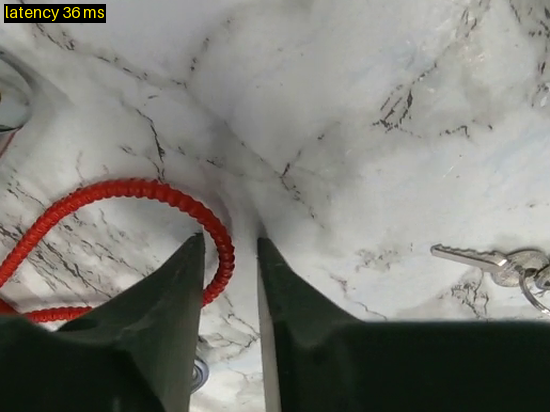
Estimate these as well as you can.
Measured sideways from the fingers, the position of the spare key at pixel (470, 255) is 3.4 inches to the right.
